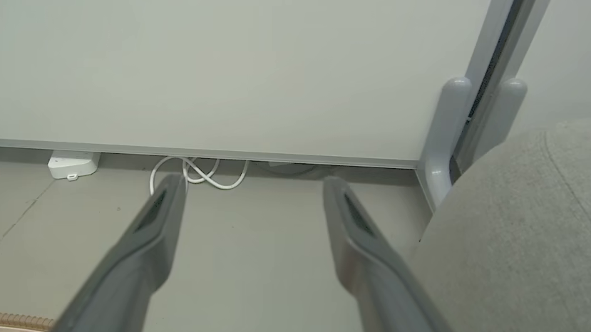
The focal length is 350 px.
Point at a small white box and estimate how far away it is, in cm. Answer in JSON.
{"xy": [72, 164], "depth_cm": 72.3}
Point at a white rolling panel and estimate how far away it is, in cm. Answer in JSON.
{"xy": [194, 28], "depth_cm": 51.3}
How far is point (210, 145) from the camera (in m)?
0.653
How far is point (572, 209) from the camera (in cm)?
19.8
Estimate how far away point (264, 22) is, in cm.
49.3
